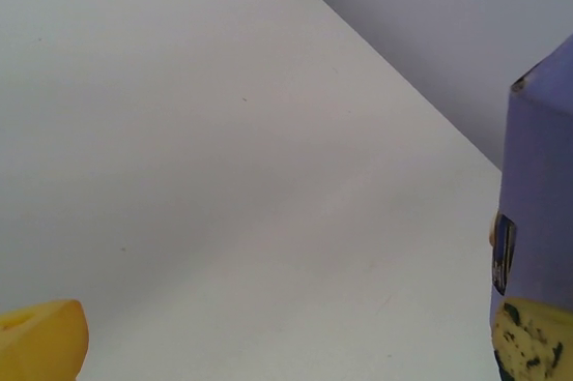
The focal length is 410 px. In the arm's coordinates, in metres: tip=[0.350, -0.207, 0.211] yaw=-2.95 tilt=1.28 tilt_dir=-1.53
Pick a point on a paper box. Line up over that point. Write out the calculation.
Paper box: pixel (563, 202)
Spot straight below the gripper: below the picture
Offset right in the picture: about 0.036 m
Offset up in the picture: about 0.011 m
Picture right, in the arm's axes = (cos(yaw), sin(yaw)) = (cos(-2.95), sin(-2.95)) = (-0.982, -0.190)
Picture up, in the arm's axes = (-sin(yaw), cos(yaw)) = (0.190, -0.982)
Move = offset right * picture right + offset up * picture up = 0.036 * (-0.982, -0.190) + 0.011 * (0.190, -0.982) = (-0.033, -0.018) m
Target = tip + move = (0.350, -0.207) + (-0.033, -0.018) = (0.317, -0.225) m
Distance to move = sqrt((-0.033)^2 + (-0.018)^2) = 0.038 m
Lined up before the move (within 0.02 m)? 0.038 >= 0.02, so no
